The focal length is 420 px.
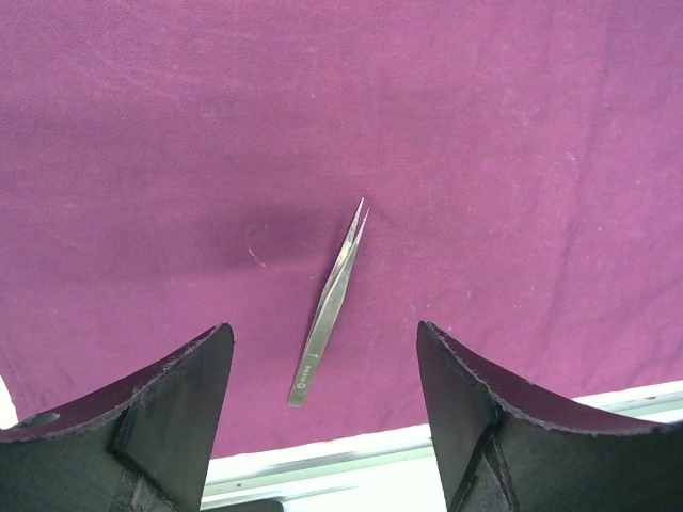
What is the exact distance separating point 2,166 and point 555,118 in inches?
9.95

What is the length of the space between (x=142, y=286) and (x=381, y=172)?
12.9 centimetres

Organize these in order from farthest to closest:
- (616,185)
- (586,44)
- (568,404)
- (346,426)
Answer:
1. (346,426)
2. (616,185)
3. (586,44)
4. (568,404)

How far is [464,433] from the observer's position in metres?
0.095

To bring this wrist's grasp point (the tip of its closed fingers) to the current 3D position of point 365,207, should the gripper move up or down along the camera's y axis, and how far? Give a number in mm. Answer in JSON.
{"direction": "up", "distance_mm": 50}

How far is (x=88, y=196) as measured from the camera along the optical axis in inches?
7.18

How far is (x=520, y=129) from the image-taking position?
206 millimetres

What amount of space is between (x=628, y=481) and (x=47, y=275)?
0.227m

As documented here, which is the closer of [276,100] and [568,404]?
[568,404]

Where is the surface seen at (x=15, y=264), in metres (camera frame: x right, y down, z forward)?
(-0.152, 0.002, 0.188)

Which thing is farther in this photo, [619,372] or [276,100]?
[619,372]

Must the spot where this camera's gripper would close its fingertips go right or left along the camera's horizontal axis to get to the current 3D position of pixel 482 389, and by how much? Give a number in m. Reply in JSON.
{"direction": "right", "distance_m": 0.036}

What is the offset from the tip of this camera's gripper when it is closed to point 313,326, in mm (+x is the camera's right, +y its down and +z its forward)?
(-11, 12, 78)

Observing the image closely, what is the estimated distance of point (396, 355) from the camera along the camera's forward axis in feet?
0.807

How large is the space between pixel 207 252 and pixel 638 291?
10.23 inches

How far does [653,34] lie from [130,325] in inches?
11.58

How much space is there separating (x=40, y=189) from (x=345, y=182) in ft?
0.439

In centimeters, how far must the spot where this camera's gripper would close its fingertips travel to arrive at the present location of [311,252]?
7.0

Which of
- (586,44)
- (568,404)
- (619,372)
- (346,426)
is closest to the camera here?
(568,404)

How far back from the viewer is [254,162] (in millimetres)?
189

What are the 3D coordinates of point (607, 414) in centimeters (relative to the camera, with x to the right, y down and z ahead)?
(4.4, 2.6, 7.0)

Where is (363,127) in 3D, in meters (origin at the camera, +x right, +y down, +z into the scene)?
(0.007, -0.061, 0.192)

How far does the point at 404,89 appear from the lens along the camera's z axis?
0.188 m

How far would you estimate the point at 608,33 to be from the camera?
0.638 ft

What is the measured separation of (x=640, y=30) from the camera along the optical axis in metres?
0.196

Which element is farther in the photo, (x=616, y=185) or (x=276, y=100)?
(x=616, y=185)

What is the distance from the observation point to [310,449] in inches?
10.52
